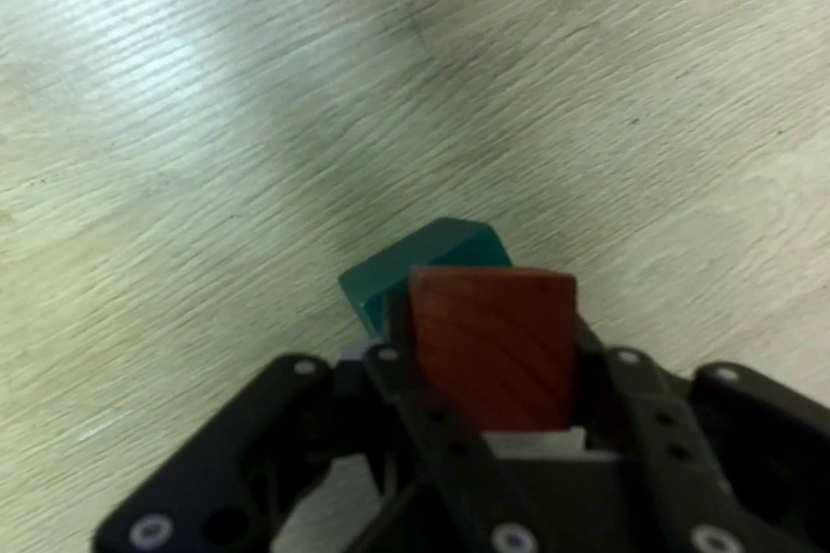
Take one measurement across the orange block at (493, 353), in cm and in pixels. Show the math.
Actual span ≈ 4.0 cm
Opposite edges: (493, 268), (493, 430)
Span in the image = 430 - 268 = 162 px
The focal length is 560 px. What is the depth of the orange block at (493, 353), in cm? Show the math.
Distance from the camera = focal length × actual span / span in the image = 560 × 4.0 / 162 = 13.8 cm
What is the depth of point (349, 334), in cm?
22.5
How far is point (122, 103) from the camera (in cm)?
19.7
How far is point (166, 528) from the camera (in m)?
0.078
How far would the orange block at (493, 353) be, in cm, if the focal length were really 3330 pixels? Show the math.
Distance from the camera = focal length × actual span / span in the image = 3330 × 4.0 / 162 = 82.2 cm
